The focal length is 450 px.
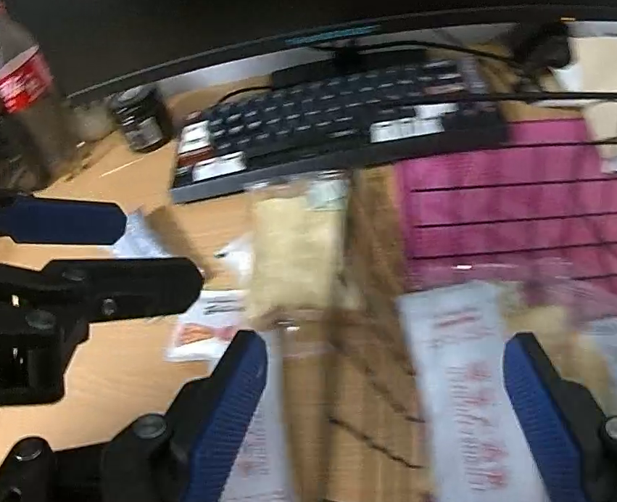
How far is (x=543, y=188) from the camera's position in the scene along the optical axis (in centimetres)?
31.3

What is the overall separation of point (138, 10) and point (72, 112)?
21.9 cm

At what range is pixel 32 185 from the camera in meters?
0.496

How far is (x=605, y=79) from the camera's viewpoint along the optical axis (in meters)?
0.335

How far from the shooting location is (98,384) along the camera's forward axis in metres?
0.308

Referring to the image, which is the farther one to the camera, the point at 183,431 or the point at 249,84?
the point at 249,84

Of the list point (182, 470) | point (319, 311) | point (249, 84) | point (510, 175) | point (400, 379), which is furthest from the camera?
point (249, 84)

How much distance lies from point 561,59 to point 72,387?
54.0 centimetres

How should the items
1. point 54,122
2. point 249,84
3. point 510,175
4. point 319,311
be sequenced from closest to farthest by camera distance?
point 319,311 < point 510,175 < point 54,122 < point 249,84

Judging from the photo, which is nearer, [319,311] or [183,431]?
[183,431]

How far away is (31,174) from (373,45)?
0.456m

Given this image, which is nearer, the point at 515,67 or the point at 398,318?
the point at 398,318

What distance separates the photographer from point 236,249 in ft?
1.171

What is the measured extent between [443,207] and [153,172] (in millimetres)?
304

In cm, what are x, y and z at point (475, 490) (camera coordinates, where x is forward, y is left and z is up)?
(17.1, -7.0, -11.0)

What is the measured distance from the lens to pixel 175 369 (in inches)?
11.85

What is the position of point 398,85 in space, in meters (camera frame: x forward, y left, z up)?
(0.390, -0.081, 0.153)

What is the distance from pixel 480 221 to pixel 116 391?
300 millimetres

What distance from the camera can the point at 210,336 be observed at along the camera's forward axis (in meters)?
0.311

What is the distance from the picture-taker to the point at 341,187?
0.342 meters

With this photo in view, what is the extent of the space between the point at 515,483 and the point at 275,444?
0.457 ft

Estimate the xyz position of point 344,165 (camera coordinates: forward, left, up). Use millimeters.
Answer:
(375, -30, 73)

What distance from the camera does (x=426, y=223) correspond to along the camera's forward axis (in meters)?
0.324
